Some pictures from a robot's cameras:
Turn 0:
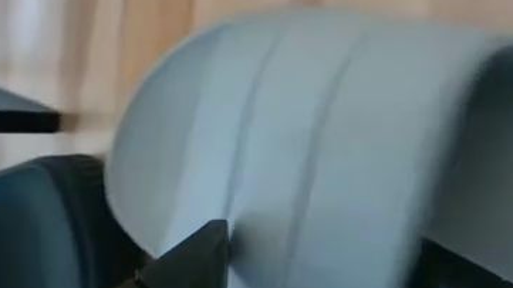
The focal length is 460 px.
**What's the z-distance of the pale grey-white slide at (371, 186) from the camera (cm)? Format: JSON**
{"value_cm": 8.7}

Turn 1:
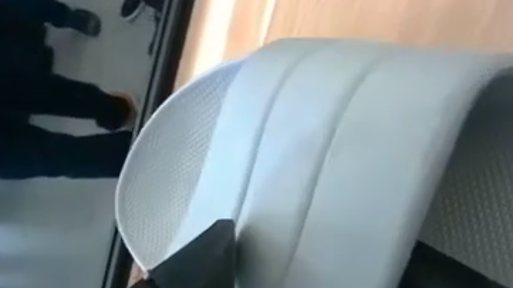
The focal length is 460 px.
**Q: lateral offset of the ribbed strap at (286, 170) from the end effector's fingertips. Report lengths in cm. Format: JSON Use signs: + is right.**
{"right_cm": -0.5}

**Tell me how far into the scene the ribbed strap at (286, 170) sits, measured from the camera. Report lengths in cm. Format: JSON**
{"value_cm": 9.7}

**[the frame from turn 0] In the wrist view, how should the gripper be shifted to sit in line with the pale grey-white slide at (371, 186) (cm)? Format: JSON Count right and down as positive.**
{"right_cm": 1.1, "down_cm": -2.1}

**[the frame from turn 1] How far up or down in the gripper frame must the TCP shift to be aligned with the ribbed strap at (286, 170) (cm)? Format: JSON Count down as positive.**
{"down_cm": -2.0}

